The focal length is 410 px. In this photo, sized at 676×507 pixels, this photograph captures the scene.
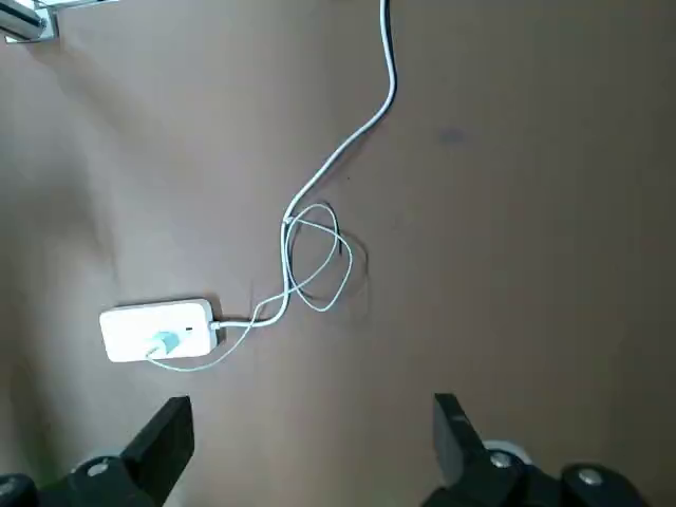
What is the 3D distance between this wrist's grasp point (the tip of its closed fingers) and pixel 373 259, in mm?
483

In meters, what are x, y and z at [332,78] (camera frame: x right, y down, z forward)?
(-0.010, -0.258, 0.595)

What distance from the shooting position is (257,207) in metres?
0.64

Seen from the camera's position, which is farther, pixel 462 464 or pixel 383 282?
pixel 383 282

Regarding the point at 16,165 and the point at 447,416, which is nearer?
the point at 447,416

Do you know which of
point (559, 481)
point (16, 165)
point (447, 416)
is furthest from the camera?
point (16, 165)

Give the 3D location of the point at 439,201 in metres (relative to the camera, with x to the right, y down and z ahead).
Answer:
(0.149, -0.080, 0.608)

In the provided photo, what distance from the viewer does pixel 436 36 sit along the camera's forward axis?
571 millimetres

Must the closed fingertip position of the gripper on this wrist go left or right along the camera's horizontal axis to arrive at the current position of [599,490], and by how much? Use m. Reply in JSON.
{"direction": "right", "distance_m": 0.063}

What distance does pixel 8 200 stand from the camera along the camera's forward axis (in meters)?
0.68

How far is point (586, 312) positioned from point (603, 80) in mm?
330

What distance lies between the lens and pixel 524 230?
602 millimetres

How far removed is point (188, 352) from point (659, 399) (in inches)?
28.99

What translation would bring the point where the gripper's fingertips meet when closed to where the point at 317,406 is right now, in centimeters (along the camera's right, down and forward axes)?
(-2.8, 19.7, 52.6)

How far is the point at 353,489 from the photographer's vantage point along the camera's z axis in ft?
2.30

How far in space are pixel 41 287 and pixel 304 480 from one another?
0.56m

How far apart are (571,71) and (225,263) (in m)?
0.58

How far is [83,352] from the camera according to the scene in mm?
710

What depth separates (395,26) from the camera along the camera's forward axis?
575 mm

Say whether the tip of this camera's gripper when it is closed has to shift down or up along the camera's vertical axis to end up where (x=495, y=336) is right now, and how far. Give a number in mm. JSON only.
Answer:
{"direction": "down", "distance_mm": 71}

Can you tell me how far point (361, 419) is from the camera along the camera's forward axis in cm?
67.8

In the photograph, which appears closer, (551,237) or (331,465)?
(551,237)

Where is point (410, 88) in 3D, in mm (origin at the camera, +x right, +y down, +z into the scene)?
(102, -240, 586)

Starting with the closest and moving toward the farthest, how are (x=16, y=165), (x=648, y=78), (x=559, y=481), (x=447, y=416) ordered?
(x=559, y=481)
(x=447, y=416)
(x=648, y=78)
(x=16, y=165)

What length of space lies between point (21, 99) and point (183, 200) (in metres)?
0.30

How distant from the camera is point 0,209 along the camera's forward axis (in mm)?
682

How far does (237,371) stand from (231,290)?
0.14 m
